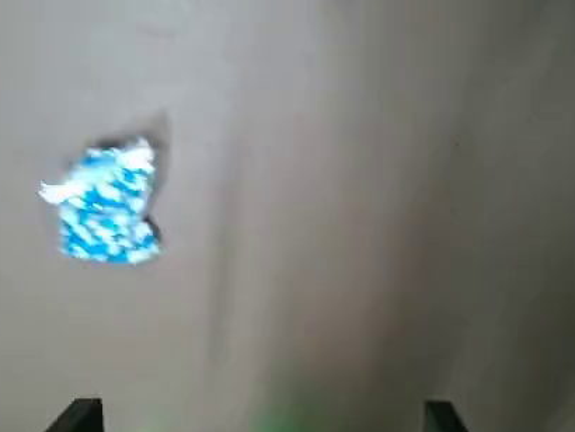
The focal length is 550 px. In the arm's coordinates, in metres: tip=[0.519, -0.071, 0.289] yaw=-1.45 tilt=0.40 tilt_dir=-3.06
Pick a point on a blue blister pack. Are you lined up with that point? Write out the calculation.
Blue blister pack: pixel (108, 205)
Where the gripper would land: (297, 104)
Offset right in the image ~ -0.156 m
Offset up in the image ~ -0.081 m
Image right, in the arm's axes = (cos(yaw), sin(yaw)) = (cos(-1.45), sin(-1.45)) = (0.121, -0.993)
Image up, in the arm's axes = (-sin(yaw), cos(yaw)) = (0.993, 0.121)
Move = offset right * image right + offset up * image up = -0.156 * (0.121, -0.993) + (-0.081) * (0.993, 0.121) = (-0.099, 0.145) m
Goal = tip + move = (0.519, -0.071) + (-0.099, 0.145) = (0.420, 0.074) m
Distance to move = sqrt((-0.099)**2 + 0.145**2) = 0.176 m
Lined up (within 0.02 m)? 0.176 >= 0.02, so no
